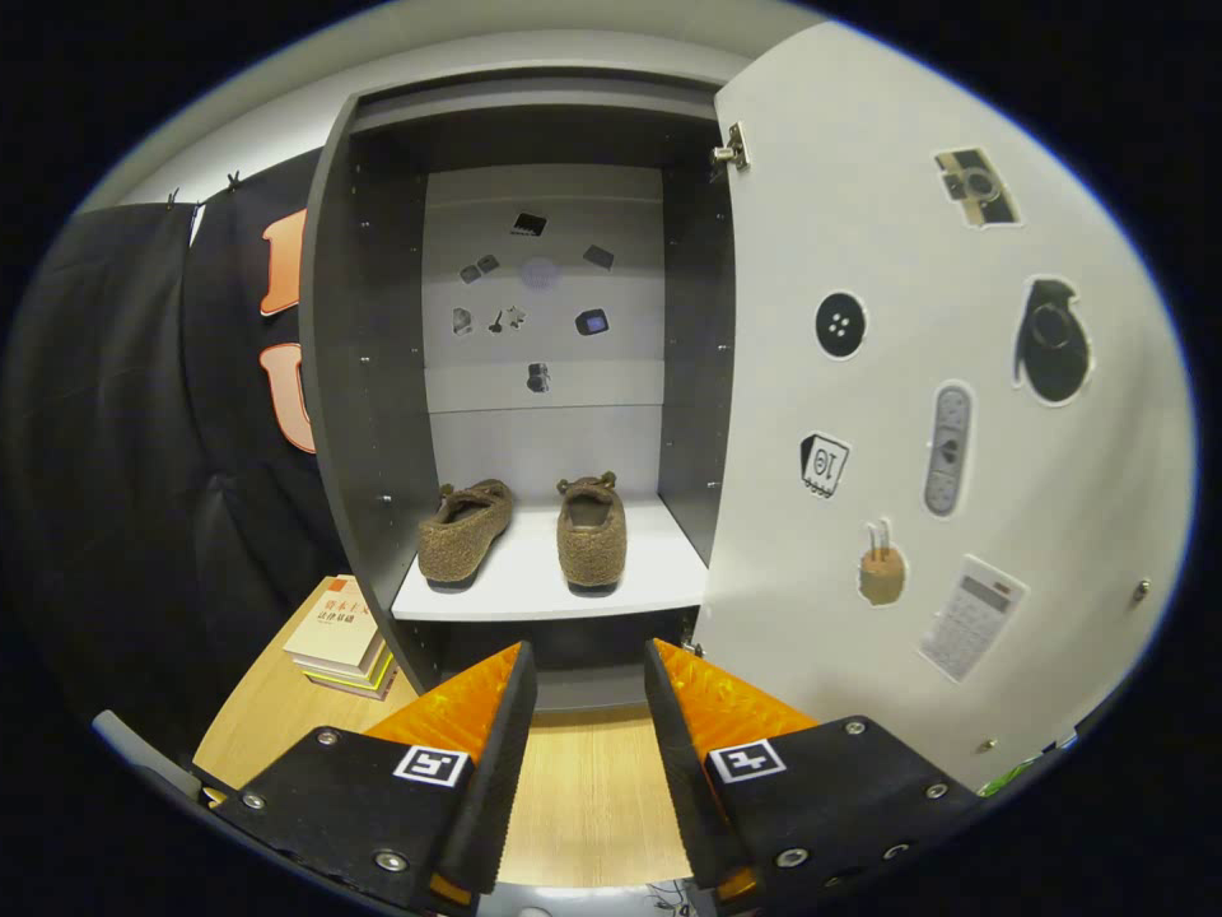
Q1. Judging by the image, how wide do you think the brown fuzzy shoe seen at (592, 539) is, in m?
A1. 0.071 m

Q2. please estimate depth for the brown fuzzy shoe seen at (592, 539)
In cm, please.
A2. 41.8 cm

